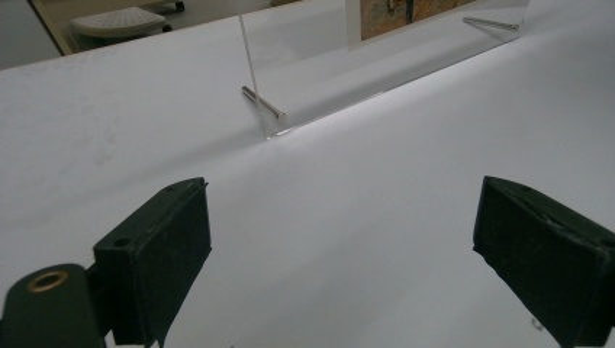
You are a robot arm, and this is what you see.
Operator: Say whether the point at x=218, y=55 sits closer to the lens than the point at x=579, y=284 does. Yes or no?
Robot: no
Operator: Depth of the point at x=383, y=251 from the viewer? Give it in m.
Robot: about 0.18 m
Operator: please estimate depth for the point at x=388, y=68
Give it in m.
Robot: about 0.31 m
